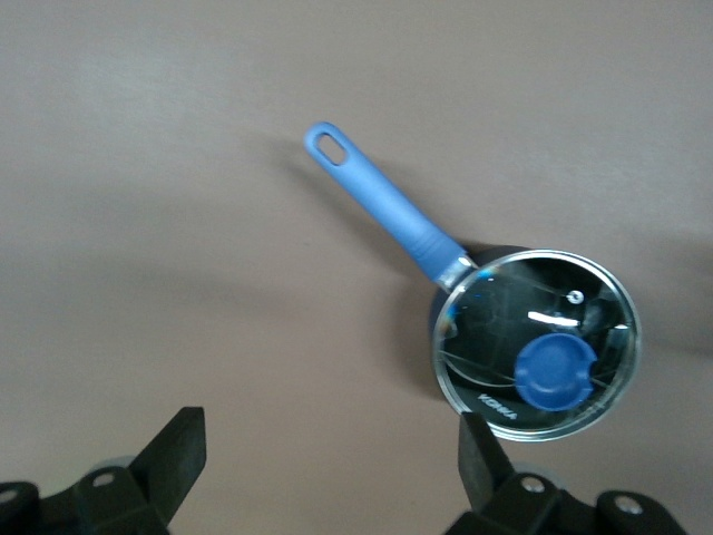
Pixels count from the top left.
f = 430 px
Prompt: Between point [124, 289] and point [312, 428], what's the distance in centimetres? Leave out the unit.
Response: 25.3

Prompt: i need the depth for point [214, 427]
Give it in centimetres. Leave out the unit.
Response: 48.1

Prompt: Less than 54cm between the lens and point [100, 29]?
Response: Yes

